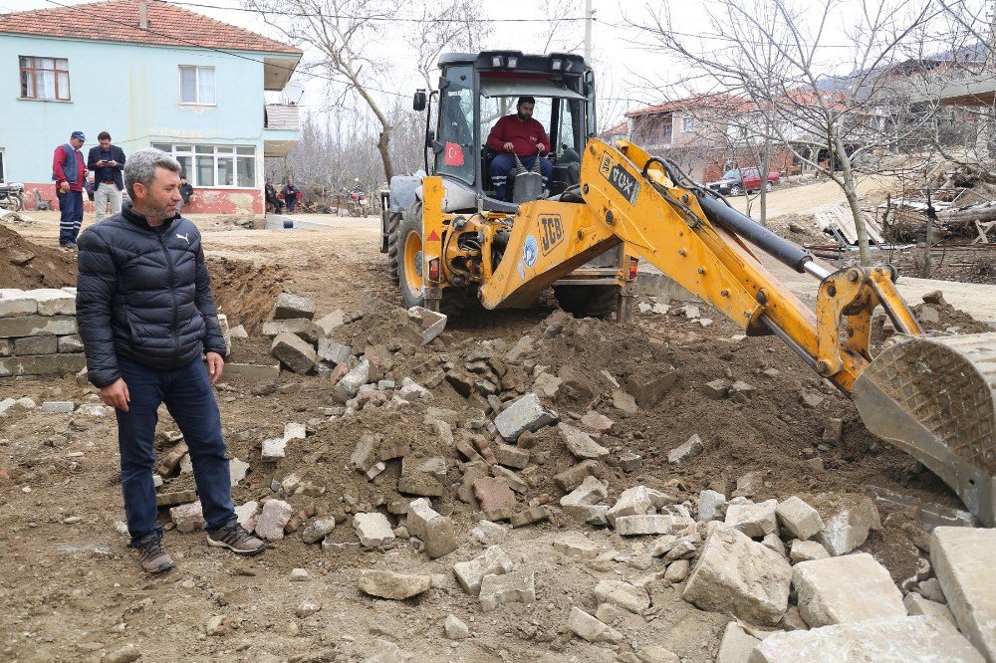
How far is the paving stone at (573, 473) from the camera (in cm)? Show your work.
Endpoints: (556, 485), (599, 463)
Real span: about 26.2 cm
Span in pixels = sqrt((599 - 556)^2 + (485 - 463)^2) = 48 px
Focal length: about 850 px
Distance from the camera = focal length * real span / span in pixels = 850 * 26.2 / 48 = 464.0 cm
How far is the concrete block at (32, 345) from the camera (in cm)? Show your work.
Endpoints: (12, 348), (57, 345)
Real span: about 35.6 cm
Span in pixels = sqrt((57 - 12)^2 + (348 - 345)^2) = 45 px
Distance from the camera = focal length * real span / span in pixels = 850 * 35.6 / 45 = 672.4 cm
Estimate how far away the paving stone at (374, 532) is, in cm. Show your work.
Endpoints: (355, 532), (394, 532)
Real span: about 19.3 cm
Span in pixels = 394 - 355 = 39 px
Distance from the camera = focal length * real span / span in pixels = 850 * 19.3 / 39 = 420.6 cm
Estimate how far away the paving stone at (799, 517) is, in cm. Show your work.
Endpoints: (783, 500), (815, 535)
Real span: about 20.7 cm
Span in pixels = sqrt((815 - 783)^2 + (535 - 500)^2) = 47 px
Distance from the camera = focal length * real span / span in pixels = 850 * 20.7 / 47 = 374.4 cm
